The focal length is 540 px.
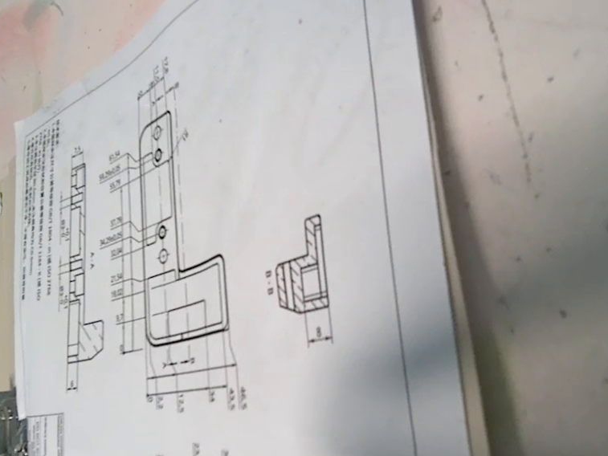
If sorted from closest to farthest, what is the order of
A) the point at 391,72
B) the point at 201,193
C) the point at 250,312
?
the point at 391,72, the point at 250,312, the point at 201,193

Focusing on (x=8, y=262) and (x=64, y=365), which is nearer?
(x=64, y=365)

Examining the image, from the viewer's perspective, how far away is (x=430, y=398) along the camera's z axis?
0.338 feet

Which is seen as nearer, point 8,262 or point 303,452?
point 303,452

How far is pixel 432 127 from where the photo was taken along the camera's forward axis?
0.370 ft

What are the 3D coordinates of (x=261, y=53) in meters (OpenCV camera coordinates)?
(-0.011, -0.045, 0.153)

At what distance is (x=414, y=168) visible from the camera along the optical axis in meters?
0.113

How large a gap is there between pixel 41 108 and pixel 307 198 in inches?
7.67

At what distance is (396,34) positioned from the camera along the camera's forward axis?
0.121 metres

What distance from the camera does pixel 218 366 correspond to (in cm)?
15.0

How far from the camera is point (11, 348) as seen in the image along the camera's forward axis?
26.2cm

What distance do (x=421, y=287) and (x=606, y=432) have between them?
4.1 centimetres

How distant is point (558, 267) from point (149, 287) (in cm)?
13.0

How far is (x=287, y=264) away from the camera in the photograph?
135 millimetres

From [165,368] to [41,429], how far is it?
0.319ft

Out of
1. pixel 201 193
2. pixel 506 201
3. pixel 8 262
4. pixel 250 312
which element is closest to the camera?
pixel 506 201

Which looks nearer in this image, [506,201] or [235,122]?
[506,201]

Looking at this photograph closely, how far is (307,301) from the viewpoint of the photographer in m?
0.128

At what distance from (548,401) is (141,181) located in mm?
148

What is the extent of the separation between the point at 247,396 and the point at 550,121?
95 millimetres

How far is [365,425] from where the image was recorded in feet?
0.369

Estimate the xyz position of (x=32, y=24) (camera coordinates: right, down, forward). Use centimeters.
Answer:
(-13.7, -9.6, 29.6)

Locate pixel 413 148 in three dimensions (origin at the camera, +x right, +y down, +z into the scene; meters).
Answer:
(0.024, -0.015, 0.113)
